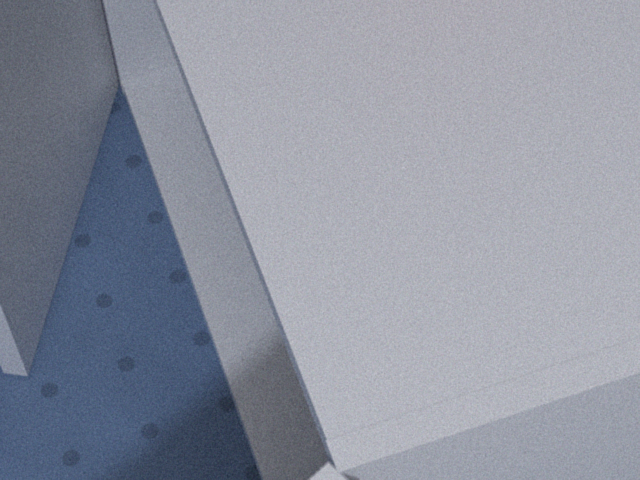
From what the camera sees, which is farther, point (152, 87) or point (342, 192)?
point (152, 87)

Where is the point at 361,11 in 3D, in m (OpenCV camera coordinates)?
(0.016, -0.091, 0.626)

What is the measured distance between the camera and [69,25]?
2.843 ft

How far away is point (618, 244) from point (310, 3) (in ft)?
0.53

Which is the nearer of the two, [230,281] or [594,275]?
[594,275]

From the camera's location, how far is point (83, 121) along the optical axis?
3.011 ft

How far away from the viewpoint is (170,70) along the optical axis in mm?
979

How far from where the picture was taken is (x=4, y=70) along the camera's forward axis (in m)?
0.77

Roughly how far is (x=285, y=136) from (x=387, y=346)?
0.10 metres

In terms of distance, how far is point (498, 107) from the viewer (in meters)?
0.60

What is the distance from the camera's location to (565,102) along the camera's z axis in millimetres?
598

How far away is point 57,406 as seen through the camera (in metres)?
0.86

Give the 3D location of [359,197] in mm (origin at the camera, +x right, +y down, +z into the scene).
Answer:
(14, -16, 577)

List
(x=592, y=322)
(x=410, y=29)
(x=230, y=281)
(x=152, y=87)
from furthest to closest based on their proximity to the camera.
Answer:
1. (x=152, y=87)
2. (x=230, y=281)
3. (x=410, y=29)
4. (x=592, y=322)

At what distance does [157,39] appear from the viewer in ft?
3.14

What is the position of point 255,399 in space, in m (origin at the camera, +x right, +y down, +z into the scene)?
(-0.035, 0.086, 0.850)

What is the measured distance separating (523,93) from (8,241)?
0.32 metres

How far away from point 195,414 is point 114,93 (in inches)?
8.99

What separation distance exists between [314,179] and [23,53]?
0.882 ft

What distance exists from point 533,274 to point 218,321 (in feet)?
1.15

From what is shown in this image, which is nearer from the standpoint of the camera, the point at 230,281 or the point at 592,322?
the point at 592,322

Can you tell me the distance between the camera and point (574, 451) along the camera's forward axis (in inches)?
22.40

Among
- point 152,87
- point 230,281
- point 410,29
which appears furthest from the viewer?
point 152,87
